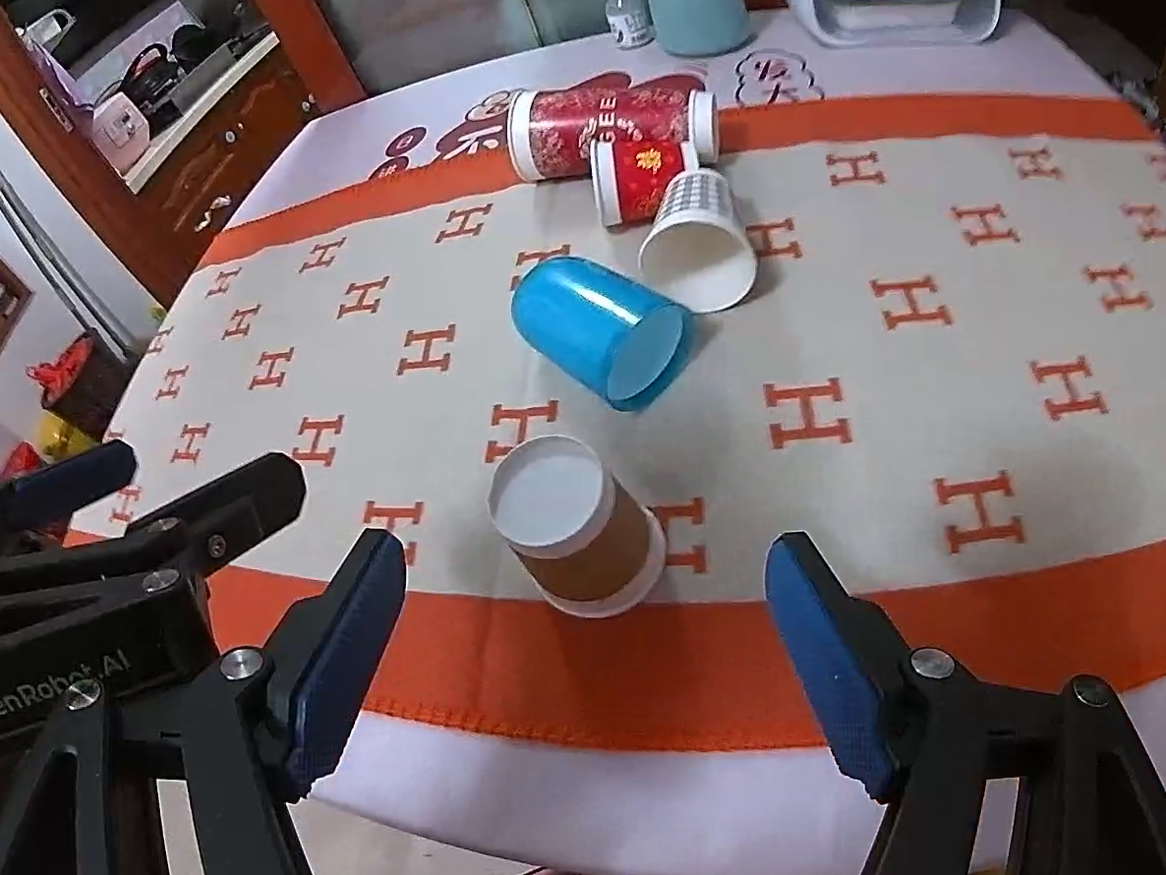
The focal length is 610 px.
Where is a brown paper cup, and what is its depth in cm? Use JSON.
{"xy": [588, 543], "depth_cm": 25.3}
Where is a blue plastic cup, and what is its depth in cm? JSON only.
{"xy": [615, 334], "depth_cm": 33.5}
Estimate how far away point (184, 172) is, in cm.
137.4
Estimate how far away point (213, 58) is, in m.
1.487
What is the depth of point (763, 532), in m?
0.308
